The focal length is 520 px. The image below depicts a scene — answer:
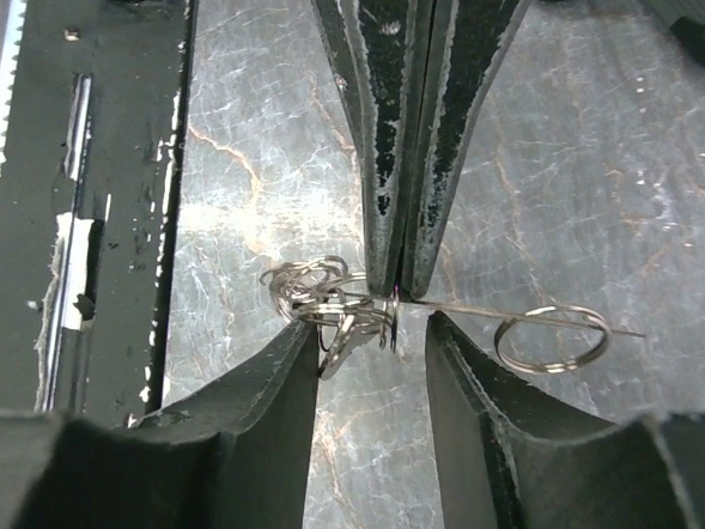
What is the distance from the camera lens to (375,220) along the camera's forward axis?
0.09 meters

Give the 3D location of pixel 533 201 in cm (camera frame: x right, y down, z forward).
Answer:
(11.0, -3.8, 30.9)

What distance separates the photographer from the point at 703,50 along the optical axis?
290mm

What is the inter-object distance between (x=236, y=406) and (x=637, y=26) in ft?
1.17

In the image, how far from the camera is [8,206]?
0.34m

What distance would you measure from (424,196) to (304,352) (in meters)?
0.05

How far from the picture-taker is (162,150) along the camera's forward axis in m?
0.34

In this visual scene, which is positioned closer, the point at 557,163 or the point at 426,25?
the point at 426,25

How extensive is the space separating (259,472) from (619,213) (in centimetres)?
29.4

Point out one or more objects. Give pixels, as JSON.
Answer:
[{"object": "keyring", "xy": [526, 316]}, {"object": "small silver blade", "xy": [335, 354]}, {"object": "split ring", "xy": [553, 339]}]

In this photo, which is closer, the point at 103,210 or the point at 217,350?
the point at 217,350

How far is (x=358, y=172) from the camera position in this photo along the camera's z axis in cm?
32.3

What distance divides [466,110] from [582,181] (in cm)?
26.1

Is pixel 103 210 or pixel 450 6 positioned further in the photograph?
pixel 103 210

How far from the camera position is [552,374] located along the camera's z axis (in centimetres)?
29.0

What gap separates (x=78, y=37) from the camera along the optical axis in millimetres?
355

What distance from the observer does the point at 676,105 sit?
310mm

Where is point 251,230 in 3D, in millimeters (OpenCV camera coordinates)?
(-62, -21, 324)
